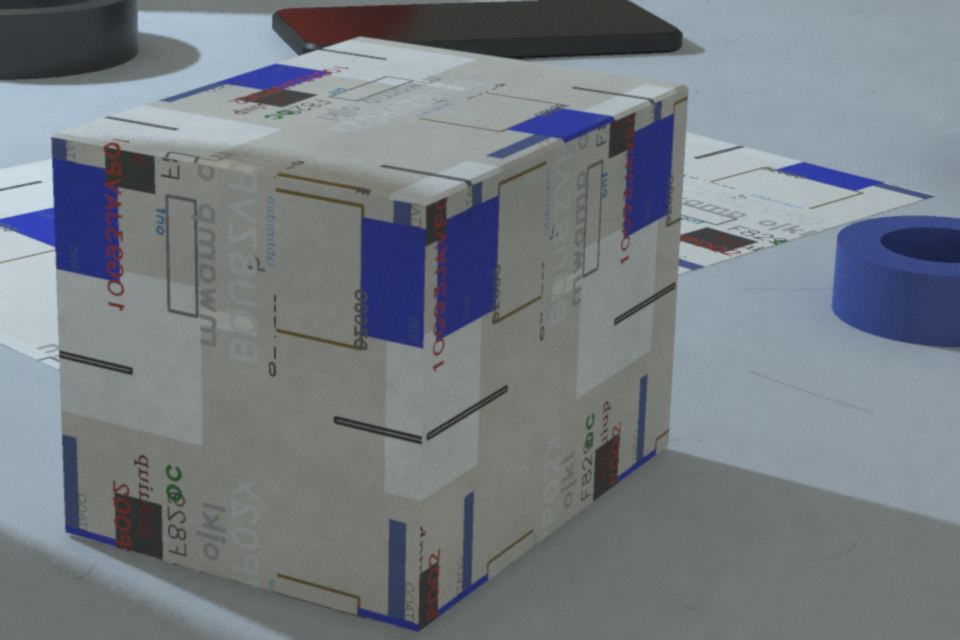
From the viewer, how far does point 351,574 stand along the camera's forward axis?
429 millimetres

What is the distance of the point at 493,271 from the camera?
0.425 metres

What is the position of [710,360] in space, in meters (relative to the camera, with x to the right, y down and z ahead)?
(0.057, 0.010, 0.572)

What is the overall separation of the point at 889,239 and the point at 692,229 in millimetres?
78

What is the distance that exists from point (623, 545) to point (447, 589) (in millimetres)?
49

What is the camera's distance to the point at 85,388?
450 mm

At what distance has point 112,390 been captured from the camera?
446 millimetres

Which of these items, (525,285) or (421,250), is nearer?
(421,250)

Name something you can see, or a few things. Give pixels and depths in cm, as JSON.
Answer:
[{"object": "phone", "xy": [488, 27], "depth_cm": 90.8}]

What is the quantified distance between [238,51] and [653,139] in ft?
1.444

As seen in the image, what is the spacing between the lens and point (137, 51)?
883mm

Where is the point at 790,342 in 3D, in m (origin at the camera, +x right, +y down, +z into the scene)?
(0.079, 0.006, 0.586)

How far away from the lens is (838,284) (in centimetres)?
60.5

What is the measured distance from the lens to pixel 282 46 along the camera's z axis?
90.3 cm

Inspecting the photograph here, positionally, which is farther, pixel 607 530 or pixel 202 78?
pixel 202 78

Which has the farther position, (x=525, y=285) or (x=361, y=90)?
(x=361, y=90)

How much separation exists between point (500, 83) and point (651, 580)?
11.0cm

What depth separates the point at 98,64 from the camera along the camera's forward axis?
0.854 meters
